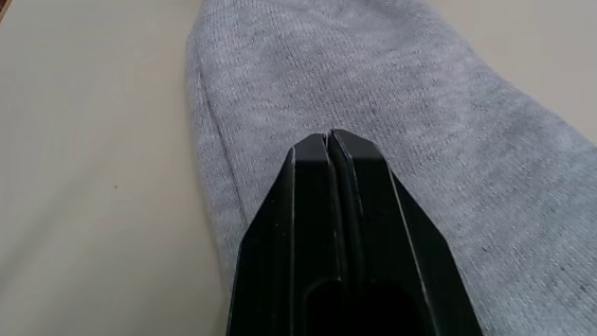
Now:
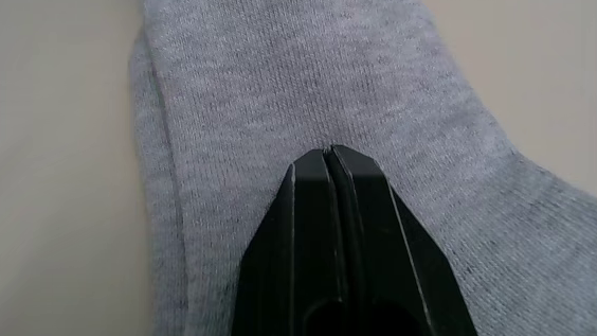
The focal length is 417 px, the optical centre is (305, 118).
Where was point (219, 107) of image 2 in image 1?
hidden
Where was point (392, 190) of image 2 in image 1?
on the gripper
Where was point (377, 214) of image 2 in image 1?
on the gripper
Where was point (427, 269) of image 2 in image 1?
on the gripper
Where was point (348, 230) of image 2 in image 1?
on the gripper
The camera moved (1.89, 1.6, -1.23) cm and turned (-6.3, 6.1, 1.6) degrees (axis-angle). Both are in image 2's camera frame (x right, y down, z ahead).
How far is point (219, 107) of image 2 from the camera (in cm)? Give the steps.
Same point in image 1: hidden, so can't triangulate
Estimated depth ≈ 10.3 cm
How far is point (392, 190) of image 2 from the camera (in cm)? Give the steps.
Same point in image 1: it moves with the camera, so can't triangulate
Estimated depth ≈ 7.4 cm
